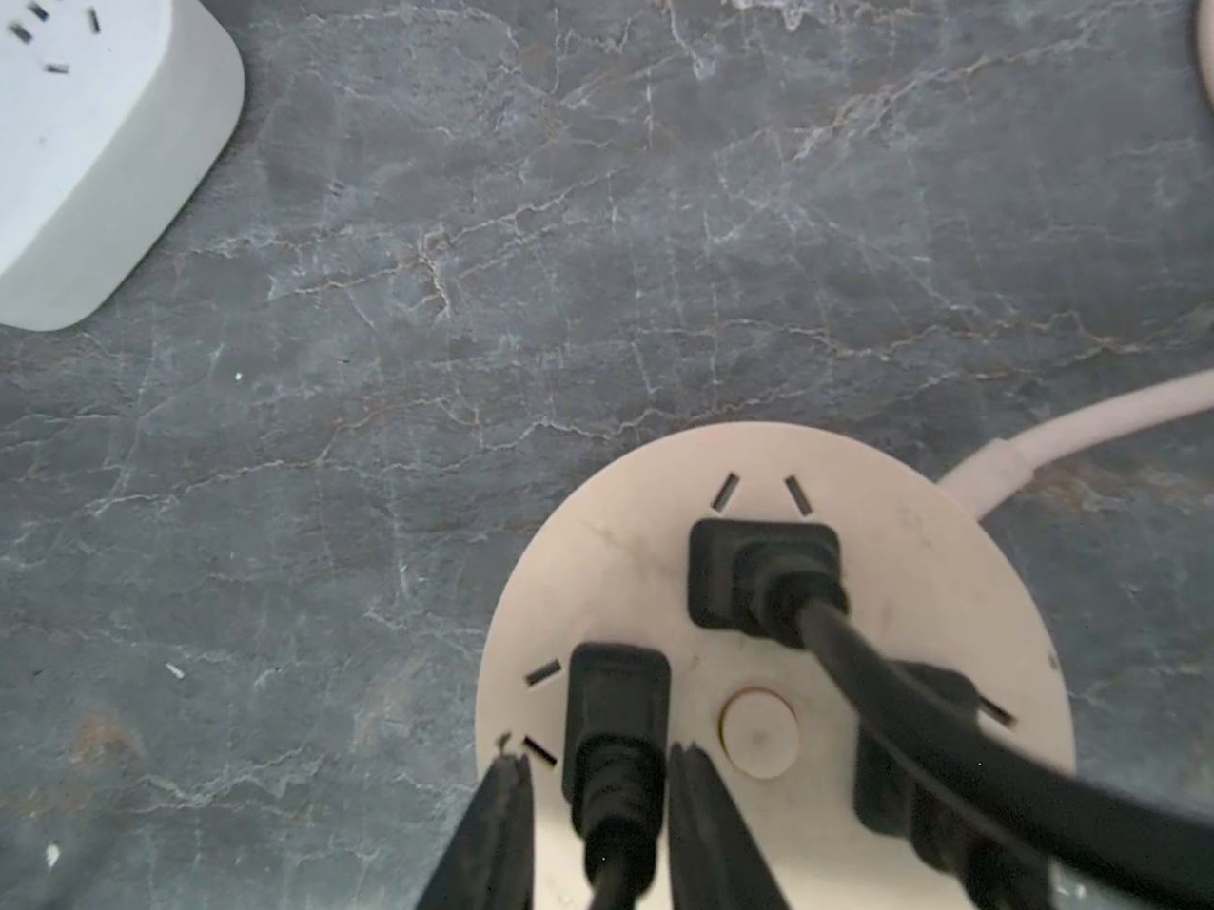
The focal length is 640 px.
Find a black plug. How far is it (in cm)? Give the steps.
Location: (616, 719)
Edges: (609, 860), (621, 644)
Size in the image = sqrt((621 - 609)^2 + (860 - 644)^2) = 216 px
Actual size ≈ 3.5 cm
Distance = focal length * actual size / size in the image = 640 * 3.5 / 216 = 10.4 cm
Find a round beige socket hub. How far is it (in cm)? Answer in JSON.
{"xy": [940, 600], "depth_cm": 11.6}
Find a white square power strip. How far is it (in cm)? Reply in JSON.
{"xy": [2, 85], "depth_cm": 15.1}
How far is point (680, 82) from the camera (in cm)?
16.3
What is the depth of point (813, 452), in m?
0.120
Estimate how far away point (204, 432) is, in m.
0.169
